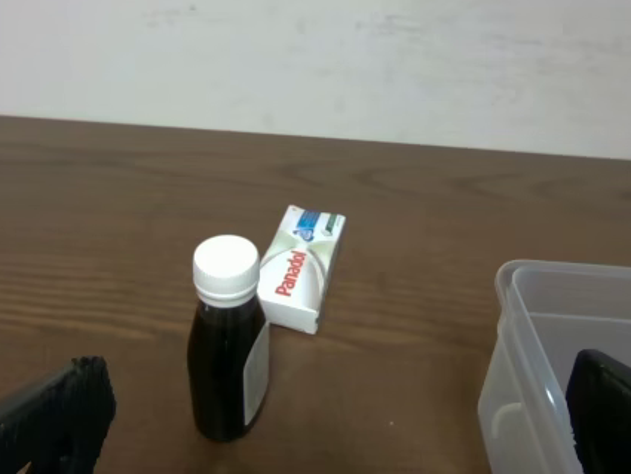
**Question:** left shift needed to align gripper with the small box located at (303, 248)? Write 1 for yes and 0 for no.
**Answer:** 1

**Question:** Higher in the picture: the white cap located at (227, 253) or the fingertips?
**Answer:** the white cap located at (227, 253)

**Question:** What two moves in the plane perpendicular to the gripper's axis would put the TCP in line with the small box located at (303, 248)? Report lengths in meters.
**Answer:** left: 0.02 m / down: 0.12 m

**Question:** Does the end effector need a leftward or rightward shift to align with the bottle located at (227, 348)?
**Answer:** left

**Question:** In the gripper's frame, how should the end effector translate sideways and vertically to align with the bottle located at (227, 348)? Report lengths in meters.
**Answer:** left: 0.05 m / down: 0.09 m

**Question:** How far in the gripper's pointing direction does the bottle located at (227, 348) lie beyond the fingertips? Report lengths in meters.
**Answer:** approx. 0.10 m

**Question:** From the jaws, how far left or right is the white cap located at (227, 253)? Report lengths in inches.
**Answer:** left: 2 in

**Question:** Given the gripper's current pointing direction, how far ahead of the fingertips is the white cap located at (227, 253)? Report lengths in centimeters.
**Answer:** approx. 12 cm

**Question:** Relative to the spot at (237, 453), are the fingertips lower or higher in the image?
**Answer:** higher

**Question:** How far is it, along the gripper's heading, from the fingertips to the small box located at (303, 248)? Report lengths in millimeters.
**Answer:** approx. 245 mm

